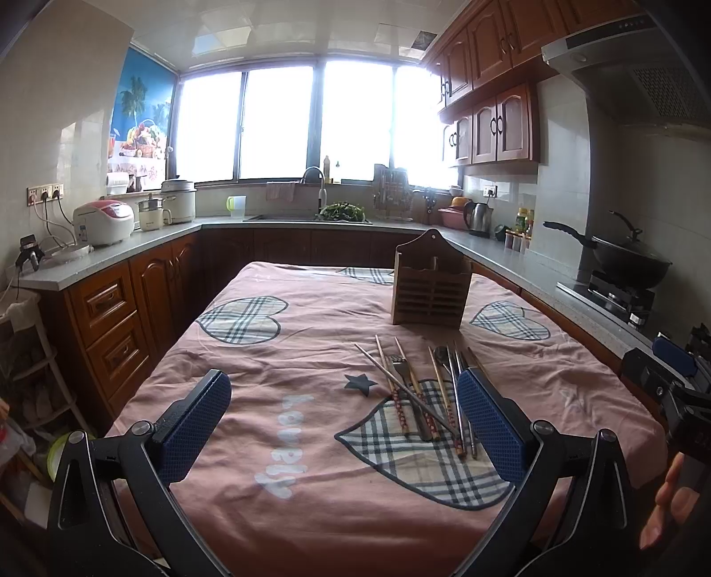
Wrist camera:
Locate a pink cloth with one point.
(276, 355)

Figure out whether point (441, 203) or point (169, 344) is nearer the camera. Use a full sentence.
Comparing how far point (169, 344) and point (441, 203) are from the camera, the nearer is point (169, 344).

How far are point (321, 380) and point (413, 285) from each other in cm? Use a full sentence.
distance from point (321, 380) to point (413, 285) is roughly 25.5 centimeters

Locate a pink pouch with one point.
I'd need a view that shows the pink pouch, and this one doesn't.

